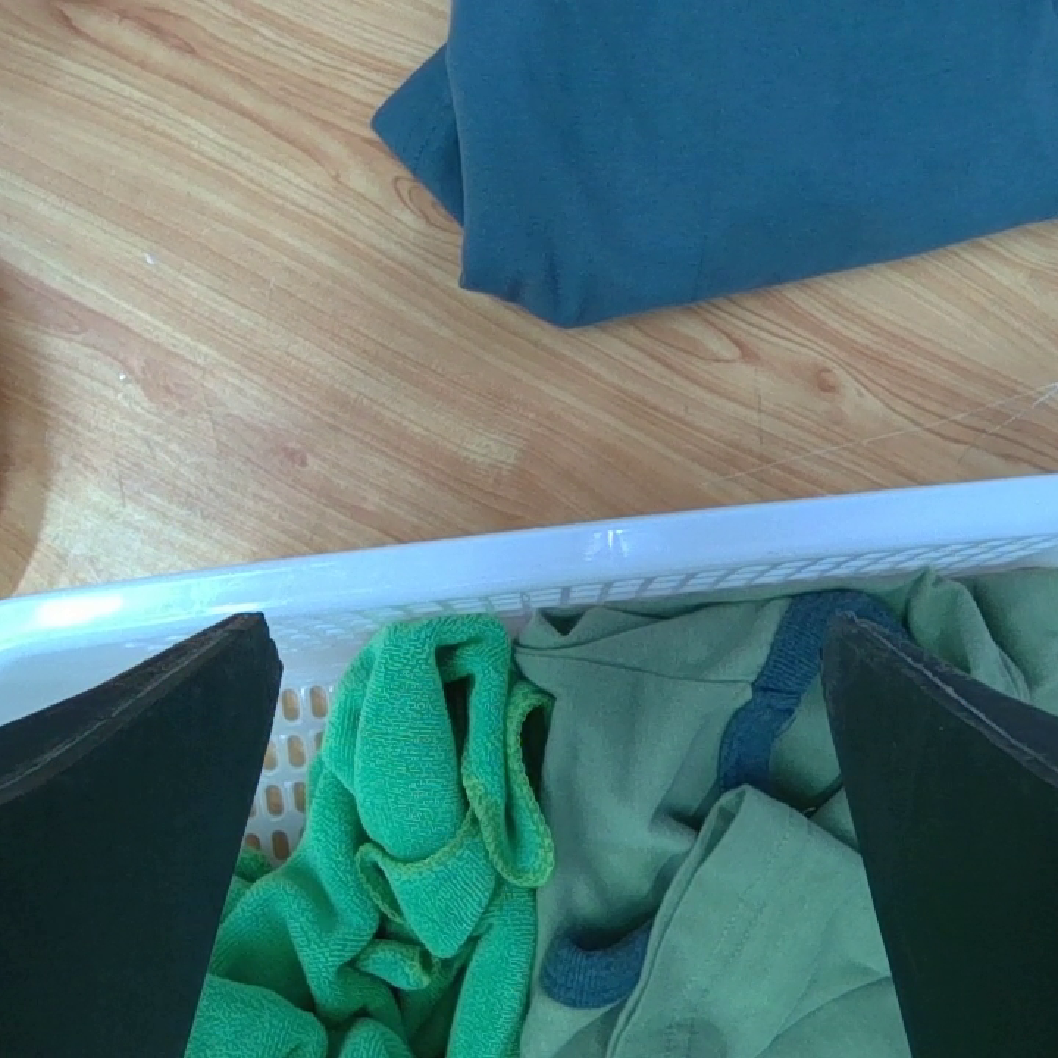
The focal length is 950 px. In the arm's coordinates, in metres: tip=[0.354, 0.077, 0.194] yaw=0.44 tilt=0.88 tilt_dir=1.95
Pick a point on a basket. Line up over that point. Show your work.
Basket: pixel (565, 563)
Spot straight below the gripper: (530, 596)
Offset right in the picture ≈ 0.008 m
Offset up in the picture ≈ 0.008 m
Picture right, in the arm's axes = (cos(yaw), sin(yaw)) = (cos(0.44), sin(0.44)) = (0.905, 0.426)
Picture up, in the arm's axes = (-sin(yaw), cos(yaw)) = (-0.426, 0.905)
Move = offset right × picture right + offset up × picture up = 0.008 × (0.905, 0.426) + 0.008 × (-0.426, 0.905) = (0.004, 0.011) m
Target = tip + move = (0.354, 0.077) + (0.004, 0.011) = (0.358, 0.088) m
Distance to move = √(0.004² + 0.011²) = 0.012 m
Lined up to begin with (within 0.02 m)? 0.012 < 0.02, so yes
